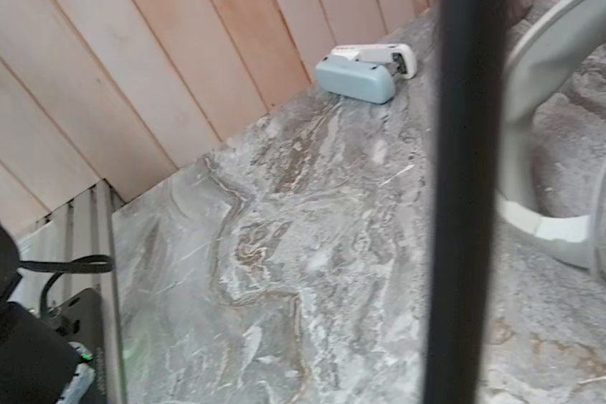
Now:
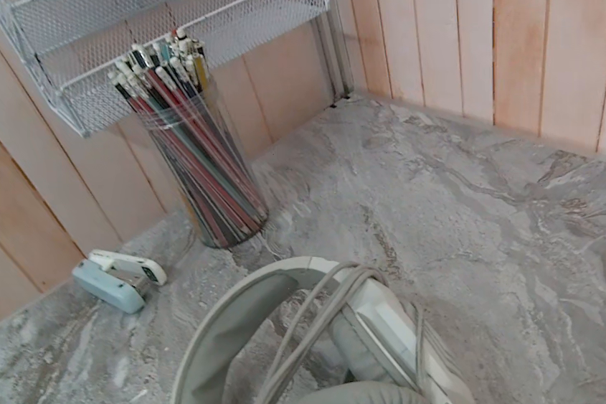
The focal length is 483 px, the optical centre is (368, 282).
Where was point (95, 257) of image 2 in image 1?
[338, 52]
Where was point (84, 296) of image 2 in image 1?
[325, 96]
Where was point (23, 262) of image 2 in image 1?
[258, 77]
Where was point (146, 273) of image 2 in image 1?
[396, 61]
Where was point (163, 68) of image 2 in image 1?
out of view
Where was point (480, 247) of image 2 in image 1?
out of view
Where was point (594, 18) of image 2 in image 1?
out of view
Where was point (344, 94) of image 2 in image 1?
out of view
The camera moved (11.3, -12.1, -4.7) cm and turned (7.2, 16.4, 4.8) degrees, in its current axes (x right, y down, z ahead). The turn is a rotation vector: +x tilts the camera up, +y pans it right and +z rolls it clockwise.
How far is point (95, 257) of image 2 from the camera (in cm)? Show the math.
Match in image 1: (338, 52)
Lens distortion: small, but non-square pixels can throw off triangulation
Estimated depth ≈ 52.2 cm
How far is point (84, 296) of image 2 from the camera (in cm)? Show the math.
Match in image 1: (325, 96)
Lens distortion: small, but non-square pixels can throw off triangulation
Estimated depth ≈ 52.6 cm
